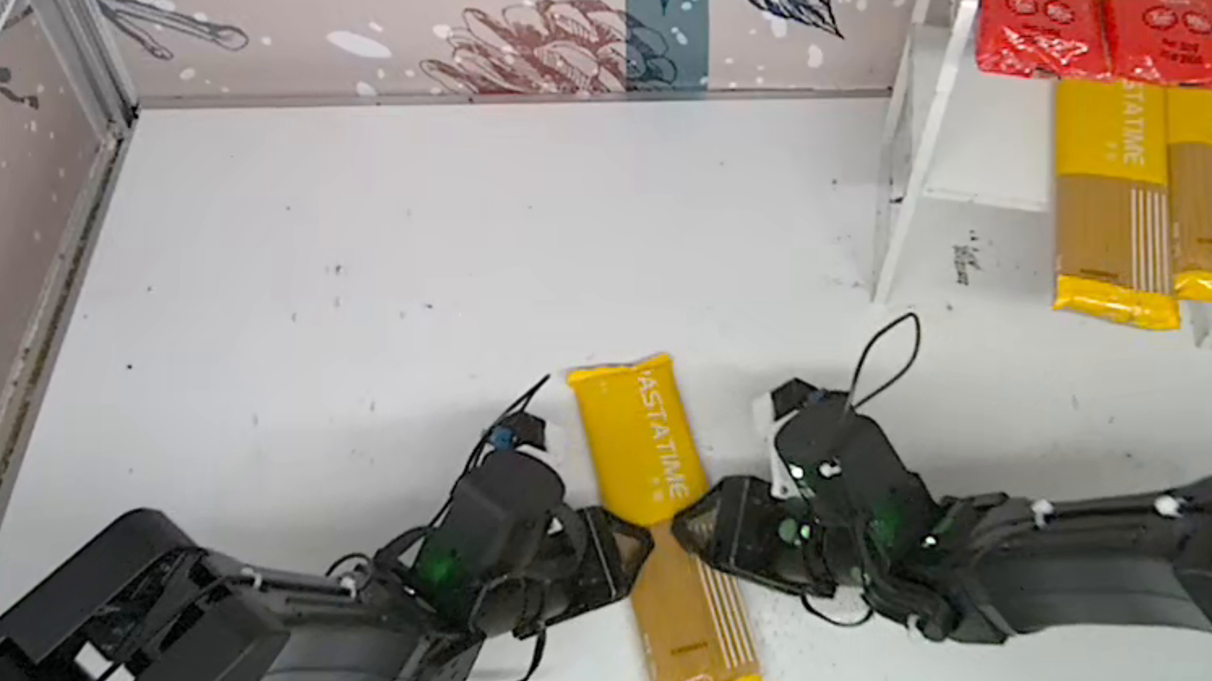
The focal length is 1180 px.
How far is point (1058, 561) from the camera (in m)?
0.598
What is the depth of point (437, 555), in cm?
72.5
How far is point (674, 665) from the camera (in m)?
0.839
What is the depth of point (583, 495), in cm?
95.2
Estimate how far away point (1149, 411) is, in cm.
101.1
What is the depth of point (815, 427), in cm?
75.4
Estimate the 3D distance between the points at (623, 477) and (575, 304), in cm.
19.2
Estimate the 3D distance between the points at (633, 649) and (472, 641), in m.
0.199
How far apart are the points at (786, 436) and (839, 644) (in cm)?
21.7
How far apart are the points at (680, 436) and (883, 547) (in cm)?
26.7
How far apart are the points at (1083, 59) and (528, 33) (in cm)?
61.1
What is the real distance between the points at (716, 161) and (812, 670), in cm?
50.5
